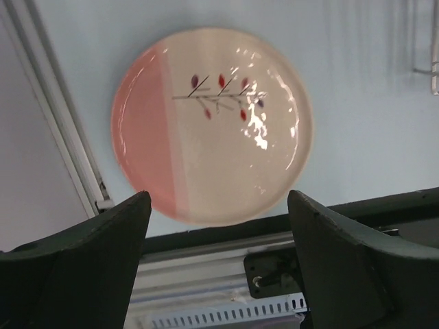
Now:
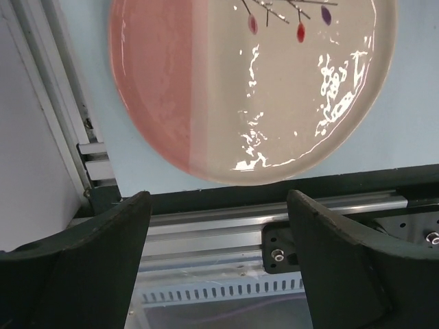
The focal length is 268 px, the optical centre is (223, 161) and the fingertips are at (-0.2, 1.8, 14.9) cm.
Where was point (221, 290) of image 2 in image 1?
[218, 315]
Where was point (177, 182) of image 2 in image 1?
[167, 227]
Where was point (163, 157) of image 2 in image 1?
[155, 209]
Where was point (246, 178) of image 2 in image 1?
[222, 220]
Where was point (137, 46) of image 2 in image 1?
[130, 134]
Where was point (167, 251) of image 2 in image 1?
[168, 282]
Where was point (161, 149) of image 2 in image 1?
[153, 203]
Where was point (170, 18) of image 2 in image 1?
[150, 115]
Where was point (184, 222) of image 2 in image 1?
[178, 257]
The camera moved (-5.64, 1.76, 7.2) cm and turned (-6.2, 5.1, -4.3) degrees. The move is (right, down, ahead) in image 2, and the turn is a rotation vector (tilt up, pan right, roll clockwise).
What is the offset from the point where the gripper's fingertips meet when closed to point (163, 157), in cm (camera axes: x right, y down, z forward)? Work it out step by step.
In image 1: (155, 209)
Lens distortion: small
With the camera's turn undone = (155, 209) rotated by (6.2, -5.1, 4.3) degrees = (128, 174)
Parallax in x = 128 − 163 = -35 px
Pixels from centre = 128 − 223 = -95 px
Depth = (focal length × move right − pixels from centre × move ahead) ÷ parallax = (268 × (-5.64) − (-95) × 7.2) ÷ (-35) = (-1511.52 − (-684)) ÷ (-35) = -827.52 ÷ (-35) = 23.6 cm
Right of the camera = (x − centre x) × depth ÷ focal length = (163 − 223) × 23.6 ÷ 268 = -5.3 cm
Down from the camera = (y − centre y) × depth ÷ focal length = (157 − 161) × 23.6 ÷ 268 = -0.4 cm
Offset = (right, down, depth) − fingertips = (-5.3, -0.4, 23.6) − (-0.2, 1.8, 14.9) = (-5.1, -2.2, 8.7) cm
Would the fingertips close on that exact spot? no
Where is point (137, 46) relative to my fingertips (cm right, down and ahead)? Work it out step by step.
In image 1: (130, 134)
Lens distortion: small
With the camera's turn undone = (130, 134) rotated by (6.2, -5.1, 4.3) degrees = (104, 94)
Parallax in y = 94 − 46 = 48 px
Pixels from centre = 94 − 161 = -67 px
Depth = (focal length × move down − pixels from centre × move ahead) ÷ parallax = (268 × 1.76 − (-67) × 7.2) ÷ 48 = (471.68 − (-482.4)) ÷ 48 = 954.08 ÷ 48 = 19.9 cm
Right of the camera = (x − centre x) × depth ÷ focal length = (137 − 223) × 19.9 ÷ 268 = -6.4 cm
Down from the camera = (y − centre y) × depth ÷ focal length = (46 − 161) × 19.9 ÷ 268 = -8.5 cm
Offset = (right, down, depth) − fingertips = (-6.4, -8.5, 19.9) − (-0.2, 1.8, 14.9) = (-6.2, -10.3, 5.0) cm
Would the fingertips close on that exact spot? no
